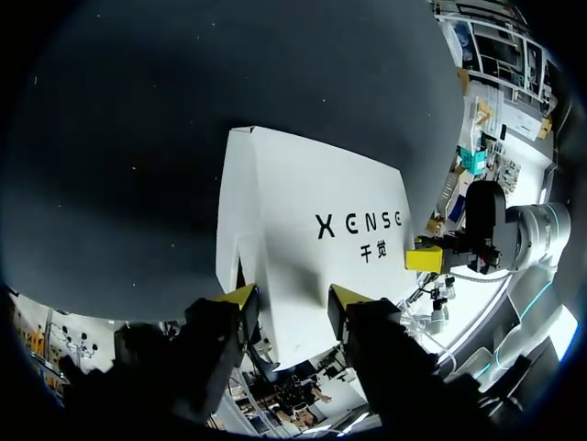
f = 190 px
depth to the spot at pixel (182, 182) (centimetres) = 12.8
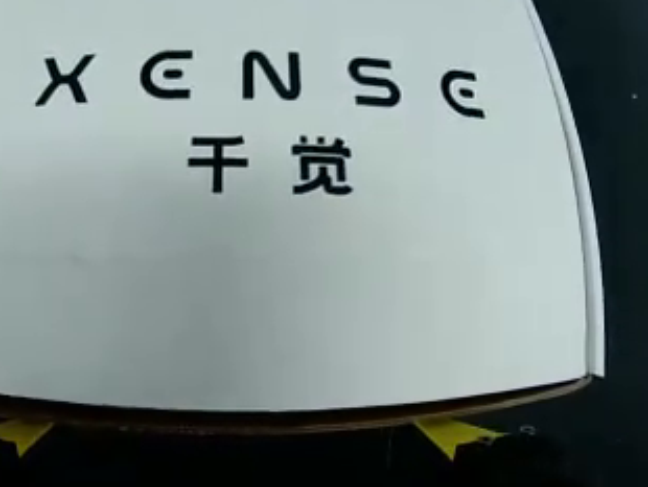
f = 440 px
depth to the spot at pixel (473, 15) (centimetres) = 11.4
